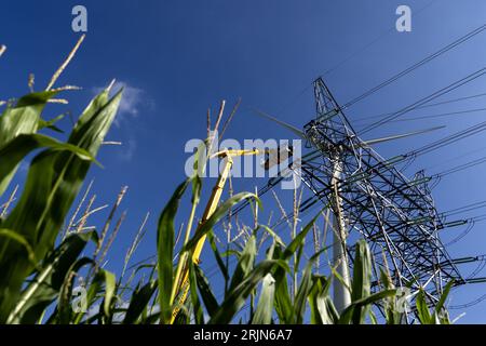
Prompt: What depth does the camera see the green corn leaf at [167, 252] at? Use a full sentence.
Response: Looking through the camera, the green corn leaf at [167, 252] is about 183.5cm away.

